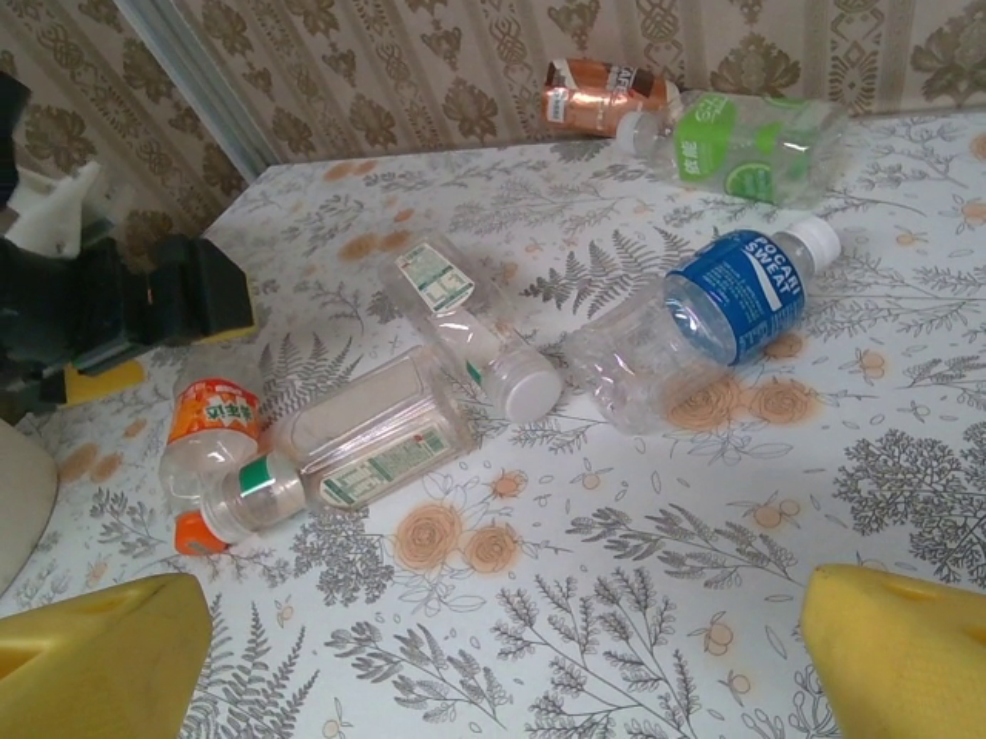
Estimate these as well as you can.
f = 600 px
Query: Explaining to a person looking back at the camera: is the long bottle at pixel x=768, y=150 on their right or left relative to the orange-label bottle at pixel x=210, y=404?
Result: left
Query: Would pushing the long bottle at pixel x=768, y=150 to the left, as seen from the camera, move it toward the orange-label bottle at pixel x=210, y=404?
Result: yes
